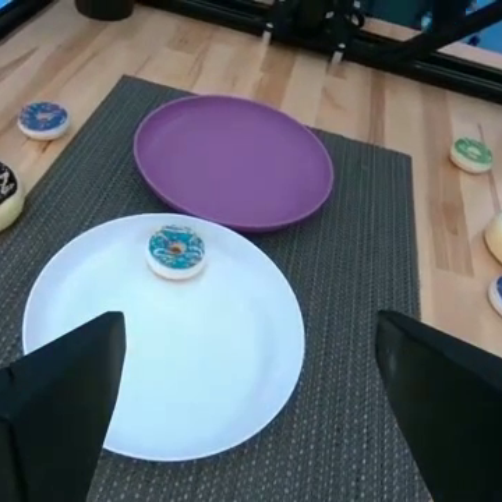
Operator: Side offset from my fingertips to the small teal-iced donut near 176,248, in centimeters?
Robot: 4 centimeters left.
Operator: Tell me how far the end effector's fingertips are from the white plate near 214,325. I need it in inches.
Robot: 9 inches.
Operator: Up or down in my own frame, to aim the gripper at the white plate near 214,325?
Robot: Down.
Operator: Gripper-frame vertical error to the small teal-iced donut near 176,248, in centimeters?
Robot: 6 centimeters down.
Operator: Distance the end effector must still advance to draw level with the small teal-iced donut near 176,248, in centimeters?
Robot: 25 centimeters.
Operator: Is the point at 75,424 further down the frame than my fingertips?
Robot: Yes.
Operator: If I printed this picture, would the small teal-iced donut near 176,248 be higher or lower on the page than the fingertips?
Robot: Higher.
